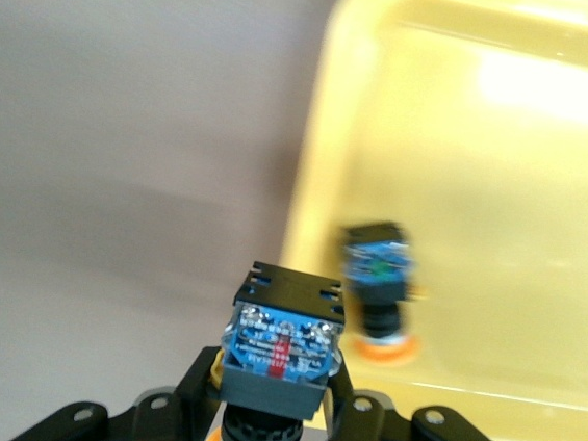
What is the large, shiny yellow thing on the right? A plastic tray or bin.
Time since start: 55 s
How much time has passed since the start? 55 s
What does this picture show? A black gripper holds a small component with a clear blue section and a red mark, while a similar one with a green mark sits in a yellow tray on a grey surface.
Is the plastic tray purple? No, it's yellow.
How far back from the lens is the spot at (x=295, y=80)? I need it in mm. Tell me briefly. The spot at (x=295, y=80) appears at a camera distance of 207mm.
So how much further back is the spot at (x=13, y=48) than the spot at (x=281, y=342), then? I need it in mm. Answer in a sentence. With the spot at (x=281, y=342) set to zero depth, the spot at (x=13, y=48) sits at 77mm.
